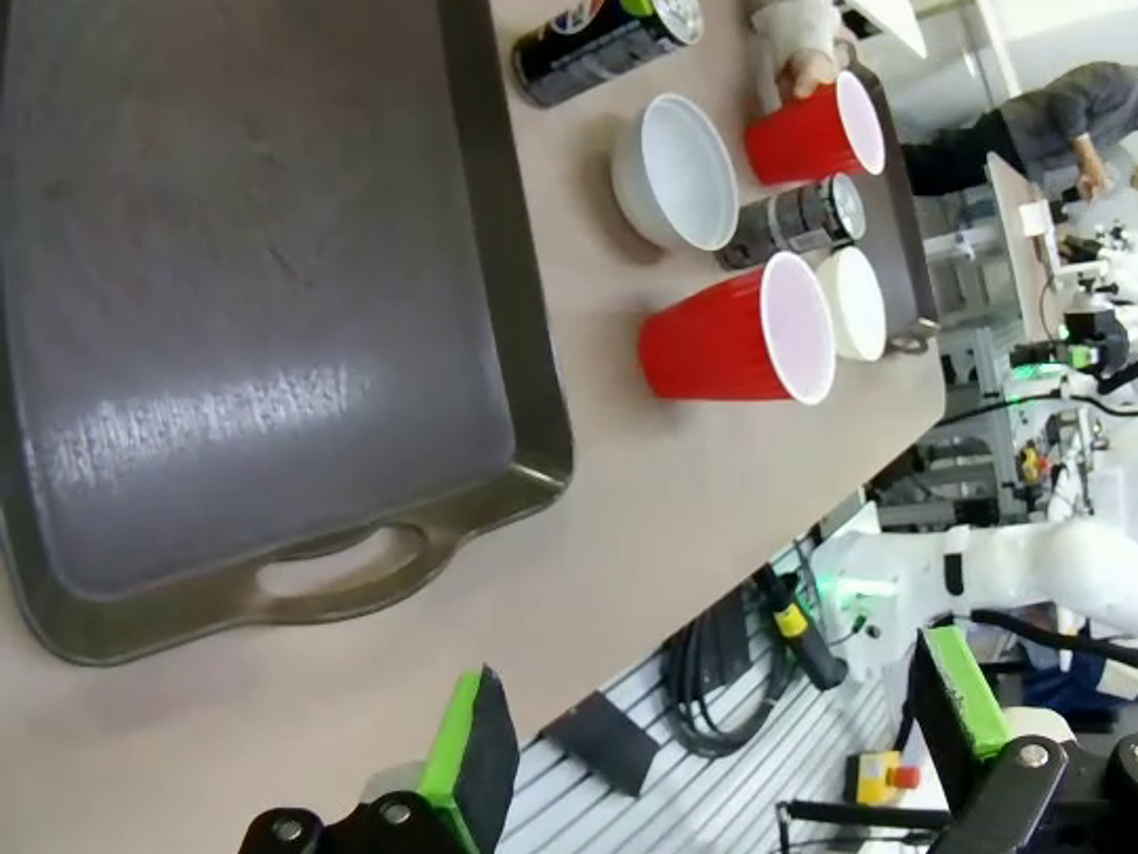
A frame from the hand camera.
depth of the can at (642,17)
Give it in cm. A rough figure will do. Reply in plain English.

The camera is separated from the can at (642,17) by 39 centimetres.

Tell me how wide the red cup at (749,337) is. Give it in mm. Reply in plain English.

A grasp on the red cup at (749,337) requires a jaw opening of about 78 millimetres.

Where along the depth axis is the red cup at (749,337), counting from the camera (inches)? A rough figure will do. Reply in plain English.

Measured from the camera, the red cup at (749,337) is 18 inches away.

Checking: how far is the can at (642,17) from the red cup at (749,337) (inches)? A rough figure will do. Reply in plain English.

Taking depth into account, the can at (642,17) and the red cup at (749,337) are 8 inches apart.

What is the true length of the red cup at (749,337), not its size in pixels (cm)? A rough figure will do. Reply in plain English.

Based on the photo, the length of the red cup at (749,337) is estimated at 13 centimetres.

